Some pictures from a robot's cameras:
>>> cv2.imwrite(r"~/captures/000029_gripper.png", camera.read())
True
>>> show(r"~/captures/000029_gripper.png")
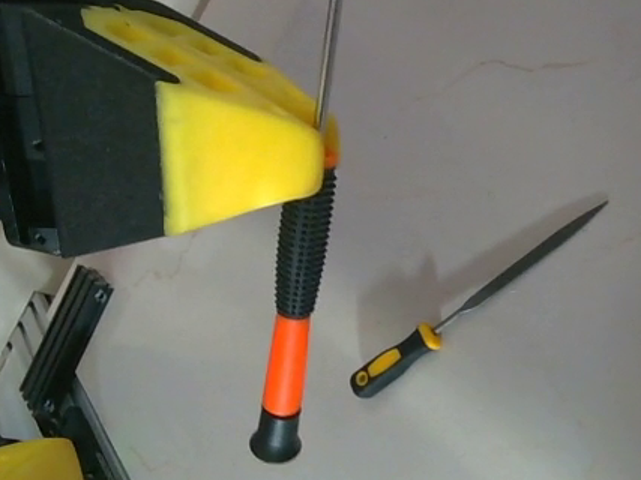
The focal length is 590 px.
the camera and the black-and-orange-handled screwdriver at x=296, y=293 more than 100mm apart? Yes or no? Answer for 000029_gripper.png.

Yes.

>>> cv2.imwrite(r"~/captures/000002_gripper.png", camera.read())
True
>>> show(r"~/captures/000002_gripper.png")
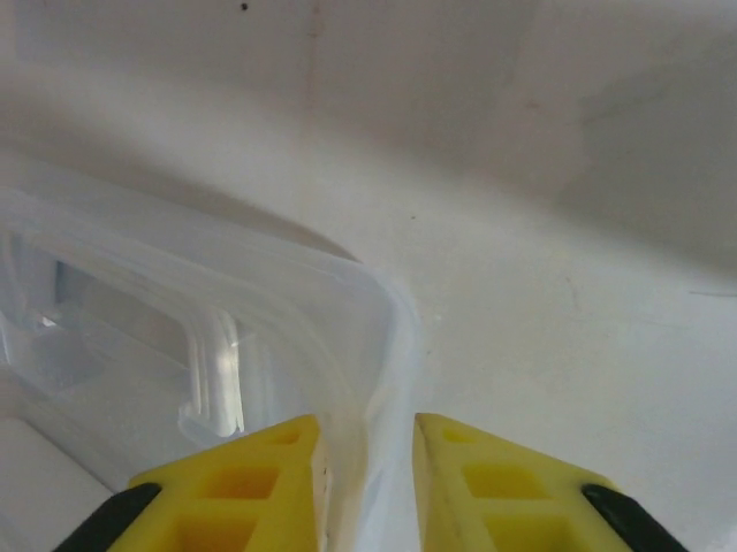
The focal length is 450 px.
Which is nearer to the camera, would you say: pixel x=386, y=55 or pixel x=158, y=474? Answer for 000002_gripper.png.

Pixel x=158, y=474 sits closer.

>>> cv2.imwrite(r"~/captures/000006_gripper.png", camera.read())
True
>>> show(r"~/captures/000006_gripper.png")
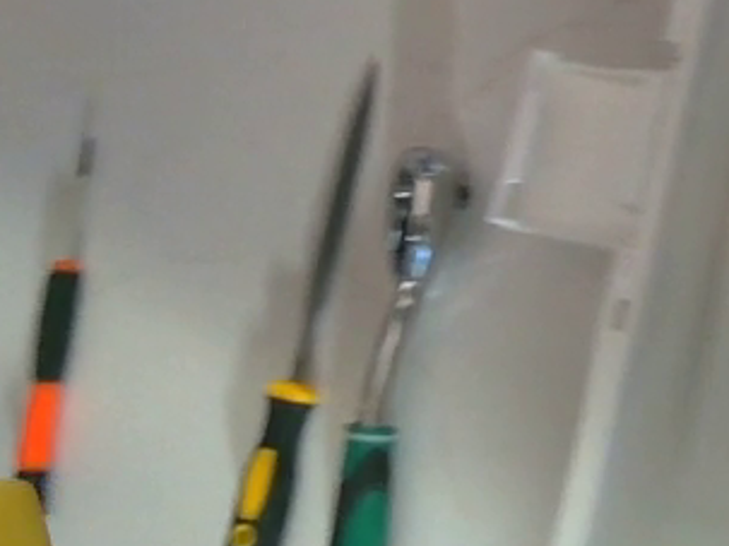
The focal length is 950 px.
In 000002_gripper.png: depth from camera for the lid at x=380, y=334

It's about 120mm away.

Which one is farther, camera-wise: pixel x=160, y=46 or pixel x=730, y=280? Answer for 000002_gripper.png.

Pixel x=160, y=46, it's more distant.

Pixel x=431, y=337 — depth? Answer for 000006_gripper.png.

307mm from the camera.

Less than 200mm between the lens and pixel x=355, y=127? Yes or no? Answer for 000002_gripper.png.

Yes.

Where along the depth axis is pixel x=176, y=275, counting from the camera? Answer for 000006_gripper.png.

Roughly 366mm from the viewpoint.

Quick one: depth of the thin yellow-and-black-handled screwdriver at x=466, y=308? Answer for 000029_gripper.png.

I'd say 319mm.

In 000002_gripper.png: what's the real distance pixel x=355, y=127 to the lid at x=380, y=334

I get 53mm.

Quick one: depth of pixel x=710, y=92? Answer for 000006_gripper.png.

It's roughly 216mm from the lens.

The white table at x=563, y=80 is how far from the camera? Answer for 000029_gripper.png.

Looks like 325mm.

